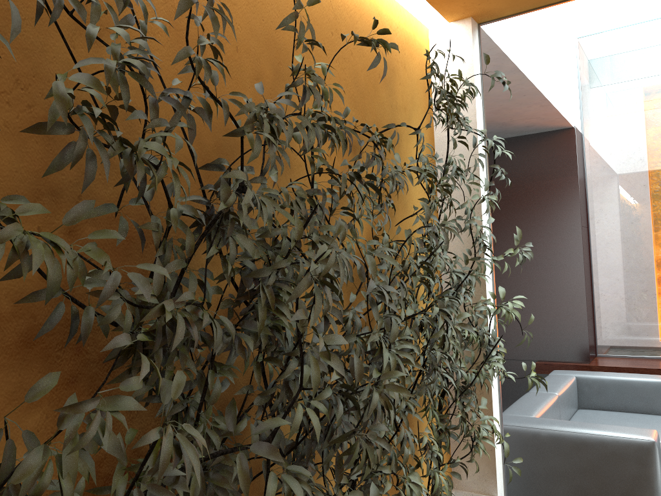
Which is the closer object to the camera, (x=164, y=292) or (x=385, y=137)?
(x=164, y=292)

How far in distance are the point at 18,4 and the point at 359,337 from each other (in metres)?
1.38

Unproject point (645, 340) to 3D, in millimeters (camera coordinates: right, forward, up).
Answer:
(3249, 5898, -954)

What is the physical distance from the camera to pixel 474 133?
2885 millimetres

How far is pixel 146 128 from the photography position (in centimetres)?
119

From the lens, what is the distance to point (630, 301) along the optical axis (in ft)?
19.6

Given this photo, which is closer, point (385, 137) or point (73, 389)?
point (73, 389)

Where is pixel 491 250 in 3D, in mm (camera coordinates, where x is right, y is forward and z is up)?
(784, 2787, -11)

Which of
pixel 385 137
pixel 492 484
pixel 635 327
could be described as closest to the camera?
pixel 385 137

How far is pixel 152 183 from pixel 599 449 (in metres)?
3.02

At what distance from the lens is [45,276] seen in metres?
1.13

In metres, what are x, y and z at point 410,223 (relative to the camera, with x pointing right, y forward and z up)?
(0.41, 2.91, 0.12)

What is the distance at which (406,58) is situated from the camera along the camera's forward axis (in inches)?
118

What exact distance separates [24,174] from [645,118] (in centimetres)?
622

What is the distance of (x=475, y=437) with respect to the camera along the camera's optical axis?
8.46 feet

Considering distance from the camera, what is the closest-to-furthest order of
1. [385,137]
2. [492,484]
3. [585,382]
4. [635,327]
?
[385,137] < [492,484] < [585,382] < [635,327]

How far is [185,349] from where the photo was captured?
1255 millimetres

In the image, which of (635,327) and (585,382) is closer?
(585,382)

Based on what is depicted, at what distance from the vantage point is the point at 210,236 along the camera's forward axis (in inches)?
55.7

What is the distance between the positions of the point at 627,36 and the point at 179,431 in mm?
6450

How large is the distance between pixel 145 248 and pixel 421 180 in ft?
4.05

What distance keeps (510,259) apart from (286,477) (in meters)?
5.38

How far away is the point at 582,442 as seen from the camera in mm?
3239
